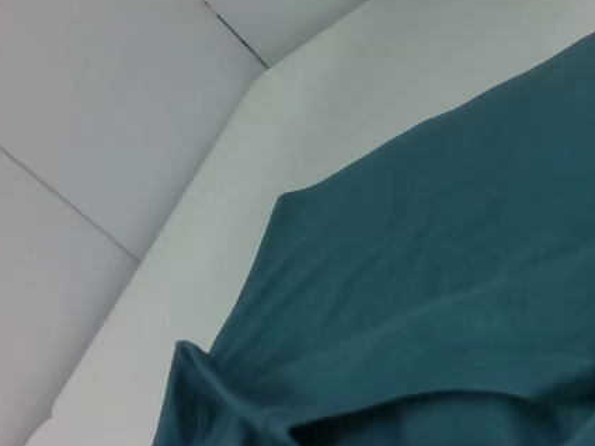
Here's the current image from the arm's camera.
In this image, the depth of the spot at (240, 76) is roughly one thousand two hundred six millimetres.
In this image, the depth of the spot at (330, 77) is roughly nine hundred seventy-six millimetres.
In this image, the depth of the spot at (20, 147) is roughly nine hundred seventy-seven millimetres.
